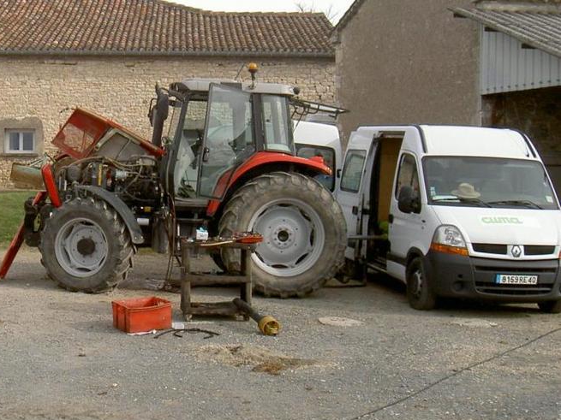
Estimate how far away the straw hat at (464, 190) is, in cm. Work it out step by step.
Opposite edges: (451, 192), (480, 195)
Real span ≈ 32.3 cm
Span in the image = sqrt((480 - 451)^2 + (195 - 192)^2) = 29 px
Focal length ≈ 850 px
Depth = focal length * real span / span in the image = 850 * 32.3 / 29 = 946.7 cm
